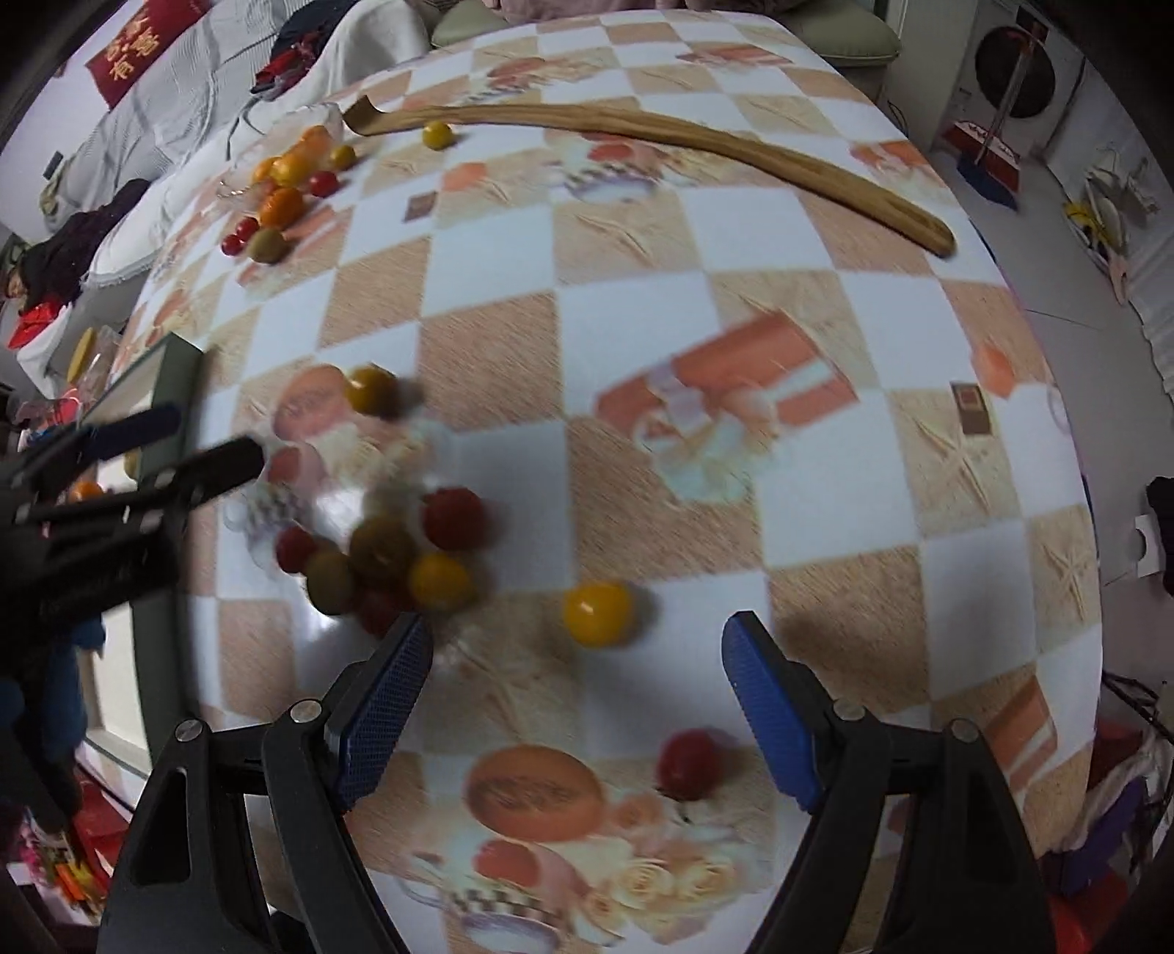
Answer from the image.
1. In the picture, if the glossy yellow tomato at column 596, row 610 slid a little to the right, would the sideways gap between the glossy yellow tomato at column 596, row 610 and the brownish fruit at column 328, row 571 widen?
Yes
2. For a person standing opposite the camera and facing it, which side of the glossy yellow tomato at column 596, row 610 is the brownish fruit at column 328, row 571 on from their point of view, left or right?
Right
